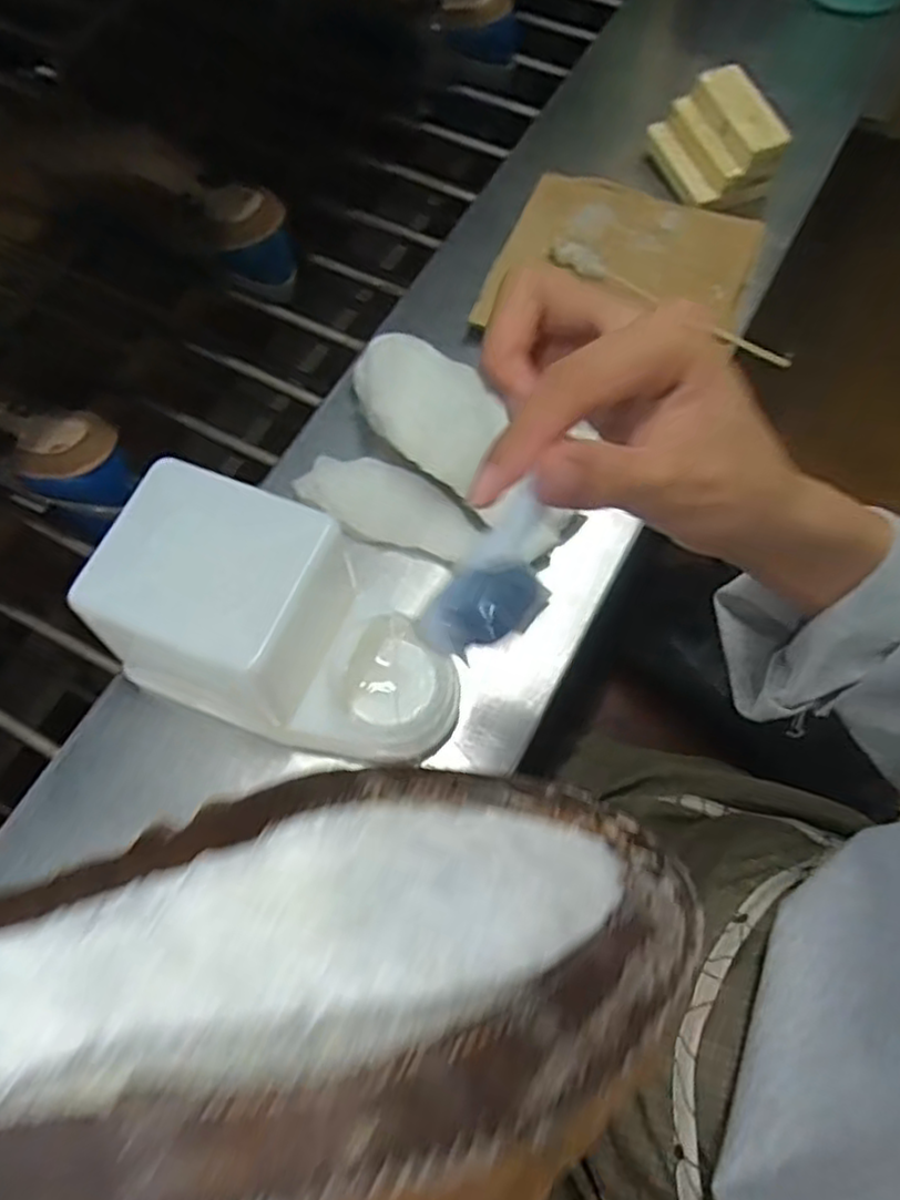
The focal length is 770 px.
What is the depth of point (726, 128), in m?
0.578
